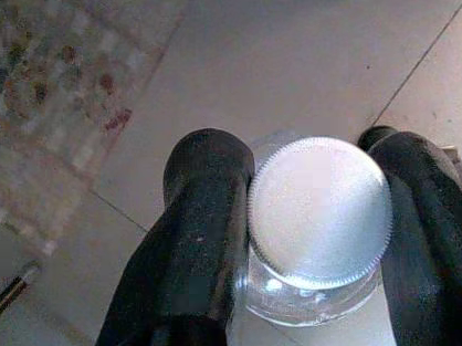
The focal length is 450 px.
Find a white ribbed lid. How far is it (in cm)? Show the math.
Position in the image: (319, 212)
Edge pixels: (320, 137), (320, 289)
Size in the image = 289 - 137 = 152 px
Physical size ≈ 2.7 cm
Distance = focal length × physical size / size in the image = 450 × 2.7 / 152 = 8.0 cm
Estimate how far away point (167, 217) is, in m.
0.078
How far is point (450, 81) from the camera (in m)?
0.610
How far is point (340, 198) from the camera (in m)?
0.084
